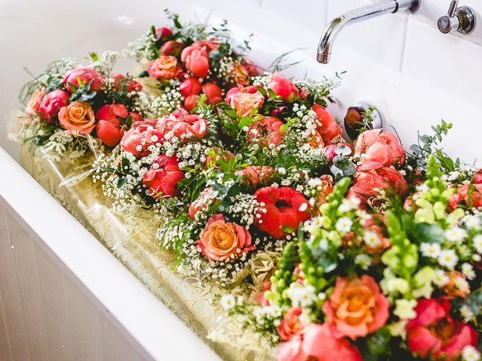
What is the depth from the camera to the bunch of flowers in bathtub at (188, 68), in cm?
169.6
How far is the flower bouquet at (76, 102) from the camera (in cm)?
151.7
